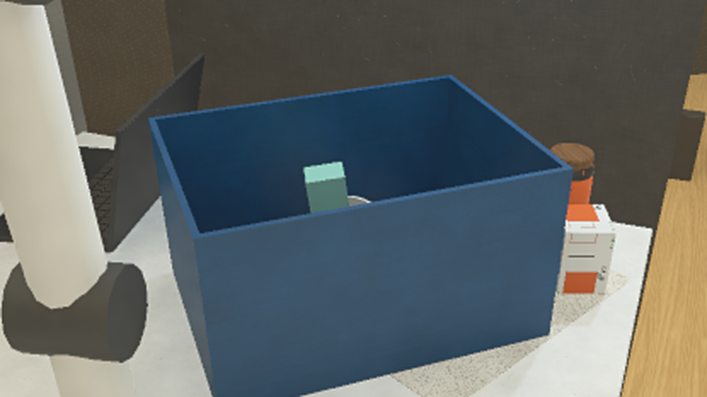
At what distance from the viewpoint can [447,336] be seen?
36.33 inches

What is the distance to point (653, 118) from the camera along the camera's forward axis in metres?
1.466

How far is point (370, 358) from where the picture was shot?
899mm

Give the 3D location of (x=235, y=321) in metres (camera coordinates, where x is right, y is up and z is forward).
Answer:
(-0.117, -0.123, 0.816)

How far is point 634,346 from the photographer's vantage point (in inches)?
89.83

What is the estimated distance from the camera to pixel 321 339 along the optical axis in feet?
2.833

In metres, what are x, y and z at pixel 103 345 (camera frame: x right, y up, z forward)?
(-0.208, -0.122, 0.681)

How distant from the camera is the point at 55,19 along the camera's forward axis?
1.423 m

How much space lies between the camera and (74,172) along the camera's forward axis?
64.0 centimetres

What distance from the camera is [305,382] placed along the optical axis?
0.883 metres
